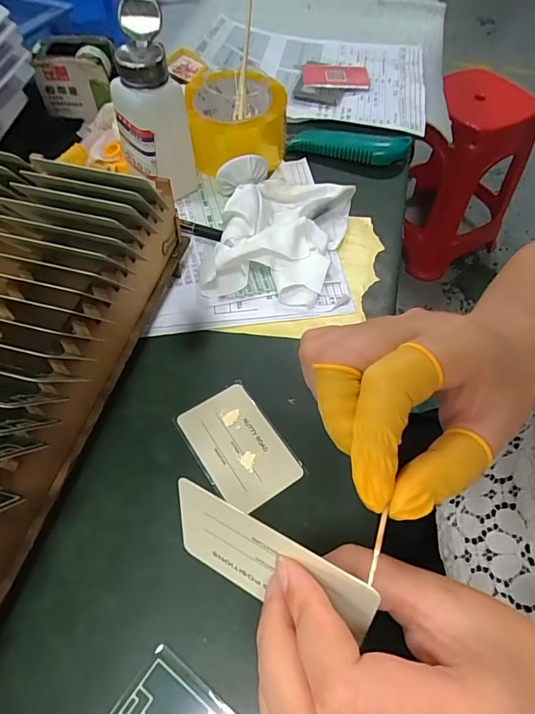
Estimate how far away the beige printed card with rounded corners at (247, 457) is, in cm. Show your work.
Edges: (205, 400), (273, 498)
True size ≈ 8.3 cm
Size in pixels = √((273 - 205)² + (498 - 400)²) = 119 px
Focal length ≈ 440 px
Distance = focal length × true size / size in pixels = 440 × 8.3 / 119 = 30.7 cm
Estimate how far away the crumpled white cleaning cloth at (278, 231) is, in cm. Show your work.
Edges: (223, 214), (345, 236)
True size ≈ 11.2 cm
Size in pixels = √((345 - 223)² + (236 - 214)²) = 124 px
Distance = focal length × true size / size in pixels = 440 × 11.2 / 124 = 39.7 cm
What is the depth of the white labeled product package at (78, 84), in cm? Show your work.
Edges: (82, 35), (83, 122)
True size ≈ 9.4 cm
Size in pixels = √((83 - 82)² + (122 - 35)²) = 87 px
Distance = focal length × true size / size in pixels = 440 × 9.4 / 87 = 47.5 cm
